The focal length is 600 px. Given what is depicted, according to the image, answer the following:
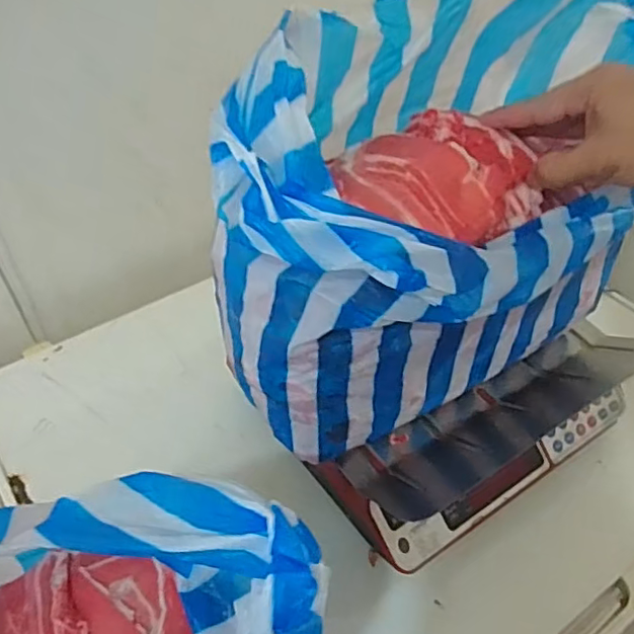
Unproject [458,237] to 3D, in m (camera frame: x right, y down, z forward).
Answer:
(0.100, -0.052, 0.426)

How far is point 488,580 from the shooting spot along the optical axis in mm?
583

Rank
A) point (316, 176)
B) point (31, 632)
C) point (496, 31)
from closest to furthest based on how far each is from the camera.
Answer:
1. point (316, 176)
2. point (31, 632)
3. point (496, 31)

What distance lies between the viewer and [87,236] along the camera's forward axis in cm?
85.4

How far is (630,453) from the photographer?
0.661m

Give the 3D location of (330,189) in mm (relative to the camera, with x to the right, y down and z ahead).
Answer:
(9, -74, 376)

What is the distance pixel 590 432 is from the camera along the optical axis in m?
0.644

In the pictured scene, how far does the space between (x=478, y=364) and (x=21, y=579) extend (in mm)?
433

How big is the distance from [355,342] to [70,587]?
0.277 meters

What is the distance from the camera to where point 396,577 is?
561mm

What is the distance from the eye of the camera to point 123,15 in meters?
0.752

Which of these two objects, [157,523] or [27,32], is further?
[27,32]

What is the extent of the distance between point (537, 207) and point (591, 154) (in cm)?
5.7

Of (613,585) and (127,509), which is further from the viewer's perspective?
(613,585)

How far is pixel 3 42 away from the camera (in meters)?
0.682

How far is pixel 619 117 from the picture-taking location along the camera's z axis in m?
0.394

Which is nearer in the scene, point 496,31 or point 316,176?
point 316,176

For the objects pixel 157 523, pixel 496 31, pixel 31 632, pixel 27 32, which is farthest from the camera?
pixel 27 32

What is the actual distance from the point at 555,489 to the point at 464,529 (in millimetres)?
152

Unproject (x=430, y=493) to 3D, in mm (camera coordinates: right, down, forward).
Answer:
(107, 168, 537)

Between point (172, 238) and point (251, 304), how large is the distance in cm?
53.7

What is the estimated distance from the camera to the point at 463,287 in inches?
15.56

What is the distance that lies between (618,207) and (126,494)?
15.89 inches
